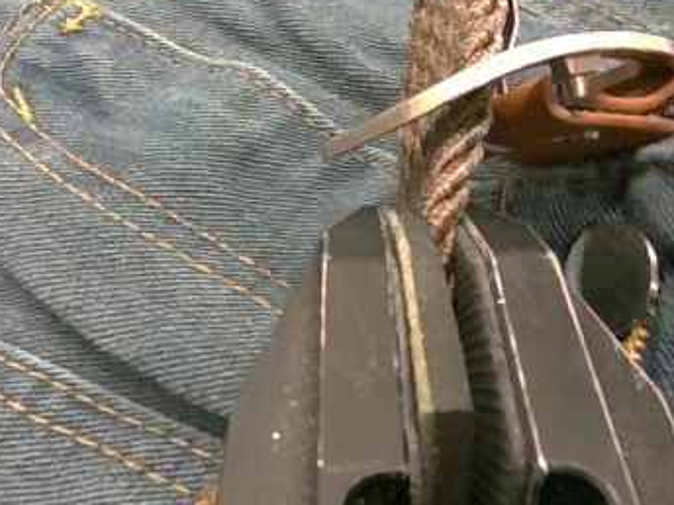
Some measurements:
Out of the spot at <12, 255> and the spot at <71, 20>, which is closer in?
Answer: The spot at <12, 255>, by the look of it.
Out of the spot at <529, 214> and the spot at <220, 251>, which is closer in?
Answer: The spot at <529, 214>, by the look of it.
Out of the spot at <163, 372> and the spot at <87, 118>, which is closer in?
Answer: The spot at <163, 372>, by the look of it.
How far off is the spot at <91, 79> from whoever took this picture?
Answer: The spot at <91, 79> sits about 16.5 centimeters away.
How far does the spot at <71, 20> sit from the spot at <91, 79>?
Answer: Roughly 2.1 centimeters in a straight line.
